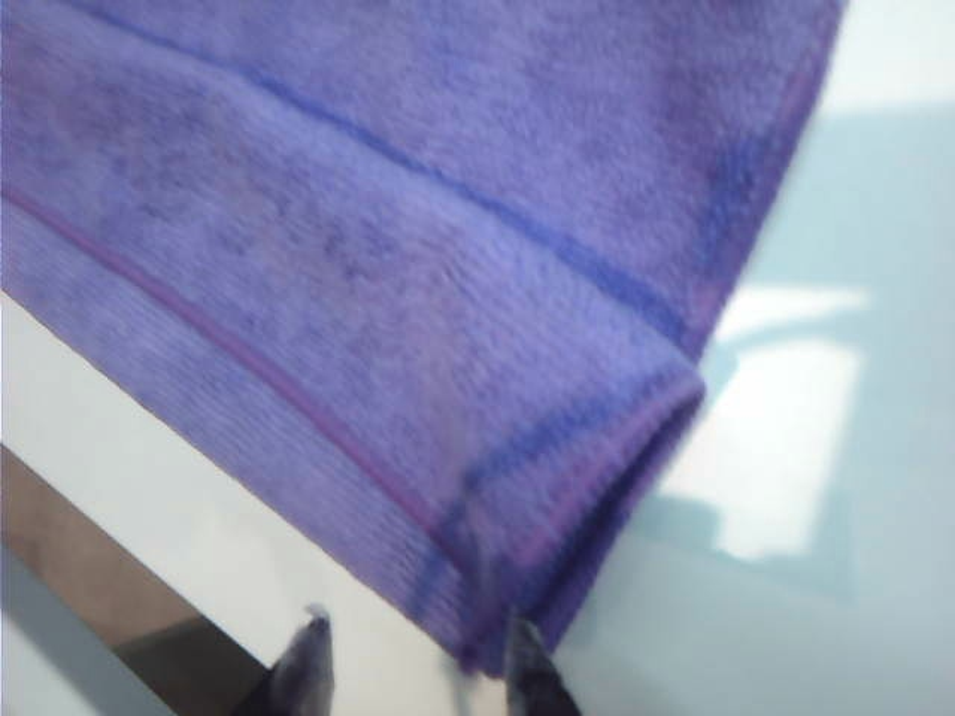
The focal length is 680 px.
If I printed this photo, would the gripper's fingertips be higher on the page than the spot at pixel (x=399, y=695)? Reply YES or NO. YES
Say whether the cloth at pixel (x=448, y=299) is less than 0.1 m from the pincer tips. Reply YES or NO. YES
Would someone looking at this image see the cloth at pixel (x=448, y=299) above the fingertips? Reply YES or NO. YES
